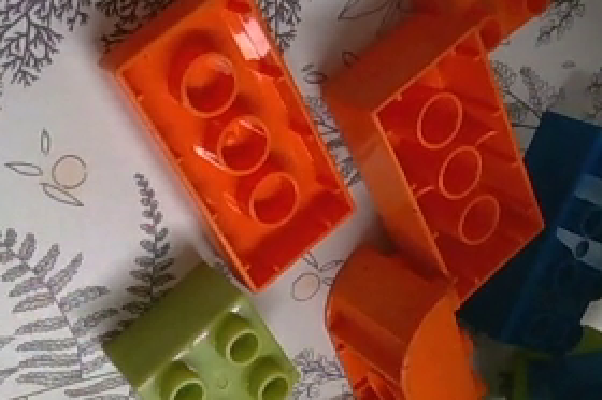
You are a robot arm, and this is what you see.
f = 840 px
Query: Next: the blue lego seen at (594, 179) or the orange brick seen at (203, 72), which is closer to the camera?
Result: The orange brick.
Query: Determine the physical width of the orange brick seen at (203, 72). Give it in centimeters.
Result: About 3.0 cm.
